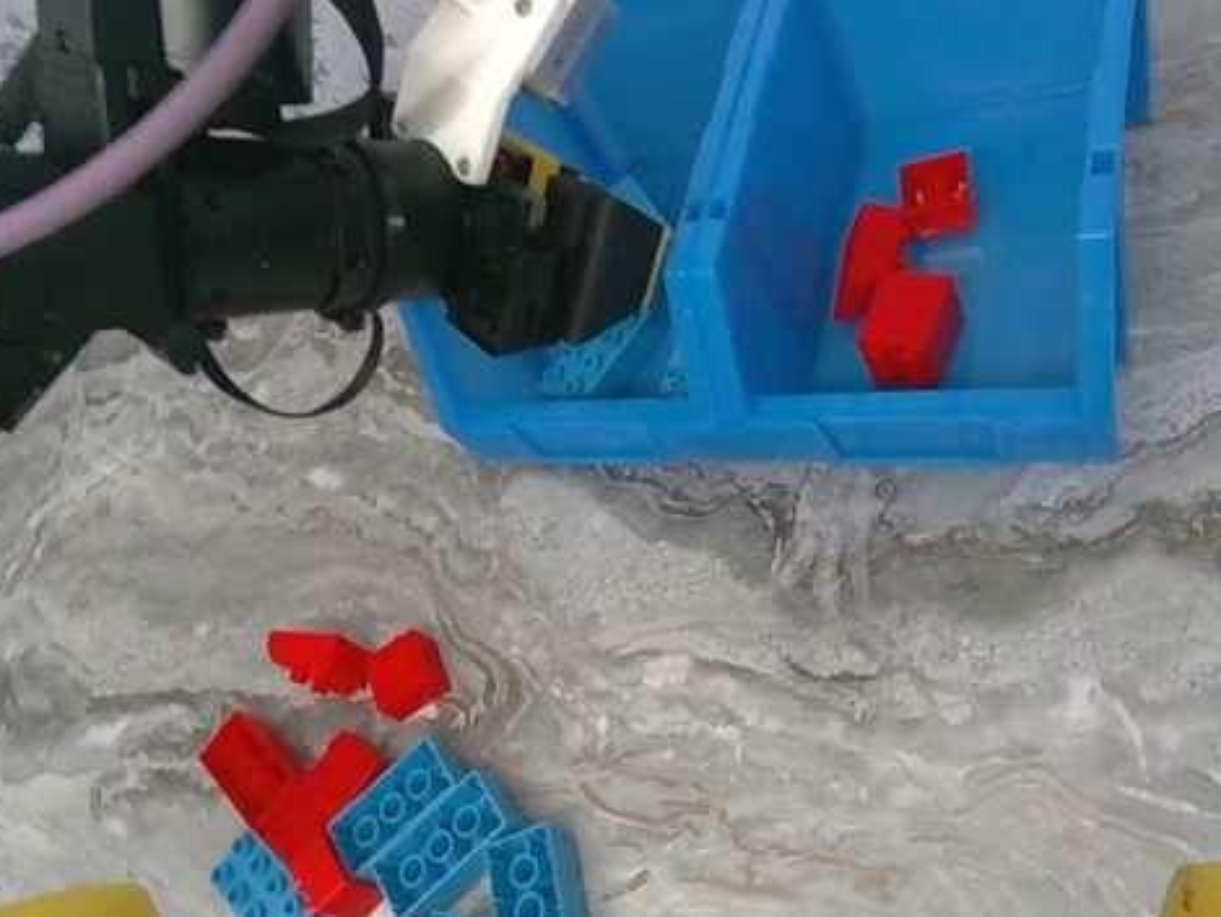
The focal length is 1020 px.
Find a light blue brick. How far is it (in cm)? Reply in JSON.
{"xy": [429, 770], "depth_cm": 46.5}
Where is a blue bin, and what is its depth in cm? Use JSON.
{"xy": [778, 68], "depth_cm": 43.9}
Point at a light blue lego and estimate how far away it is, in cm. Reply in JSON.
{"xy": [258, 887], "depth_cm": 47.0}
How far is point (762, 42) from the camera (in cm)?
43.7
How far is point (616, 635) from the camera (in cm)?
47.1
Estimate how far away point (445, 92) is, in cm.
35.0
